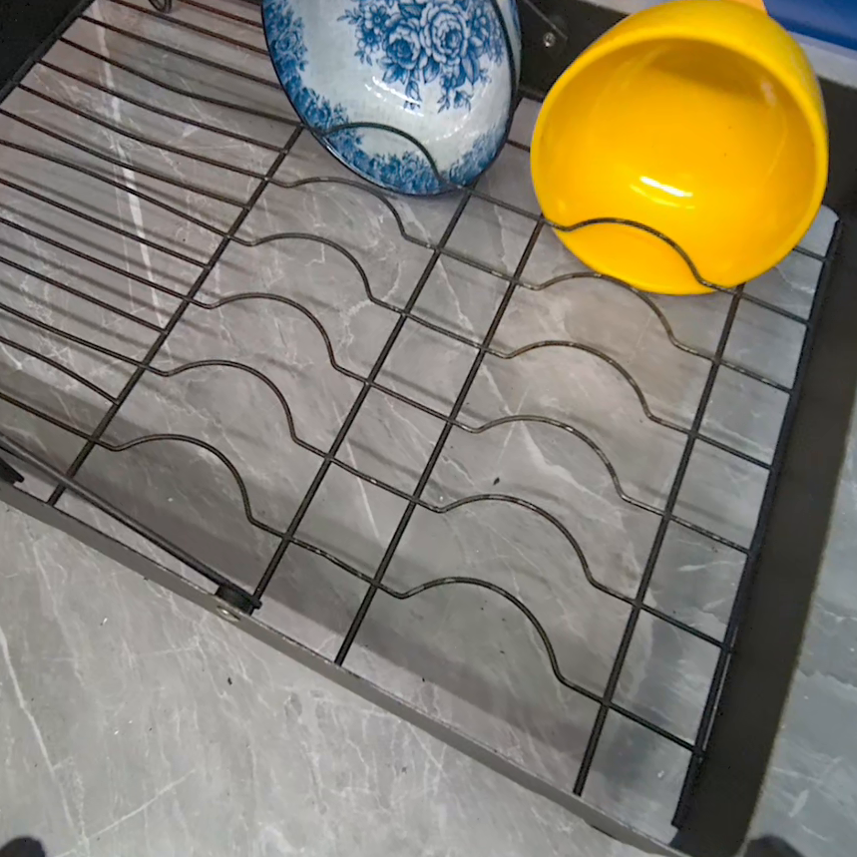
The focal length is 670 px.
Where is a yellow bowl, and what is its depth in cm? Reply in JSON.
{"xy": [683, 119], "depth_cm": 28.0}
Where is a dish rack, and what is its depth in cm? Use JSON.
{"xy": [484, 472], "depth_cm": 28.6}
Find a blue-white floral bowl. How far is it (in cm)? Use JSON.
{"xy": [391, 23], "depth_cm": 31.6}
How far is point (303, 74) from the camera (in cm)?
31.7
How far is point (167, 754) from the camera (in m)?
0.250
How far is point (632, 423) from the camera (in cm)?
29.3
